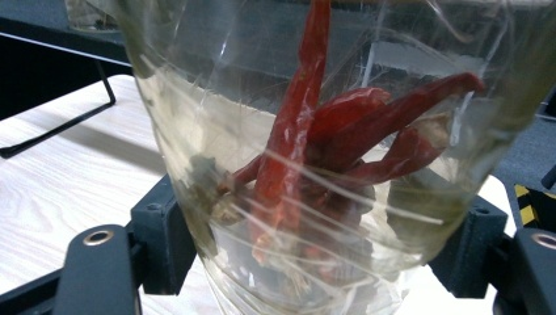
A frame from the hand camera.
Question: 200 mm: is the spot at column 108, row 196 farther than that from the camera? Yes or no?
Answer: Yes

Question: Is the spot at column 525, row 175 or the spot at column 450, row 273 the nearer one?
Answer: spot at column 450, row 273

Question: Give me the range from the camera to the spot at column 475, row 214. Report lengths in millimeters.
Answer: 69

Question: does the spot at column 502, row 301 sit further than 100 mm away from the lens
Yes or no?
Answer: No

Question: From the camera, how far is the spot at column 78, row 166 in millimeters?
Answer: 414

